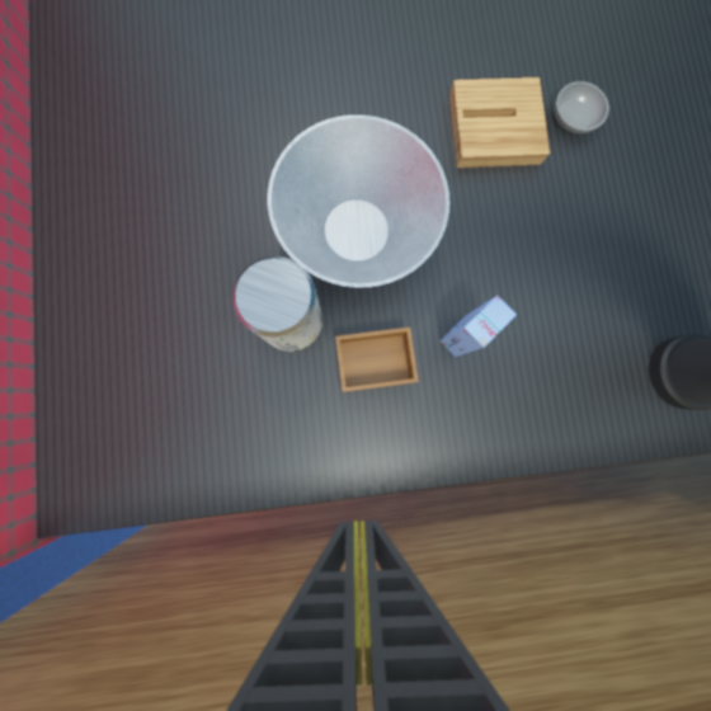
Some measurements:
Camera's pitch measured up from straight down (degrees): 7
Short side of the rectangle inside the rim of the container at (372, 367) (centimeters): 5
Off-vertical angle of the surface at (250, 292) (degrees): 90
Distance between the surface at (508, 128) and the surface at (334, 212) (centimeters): 24
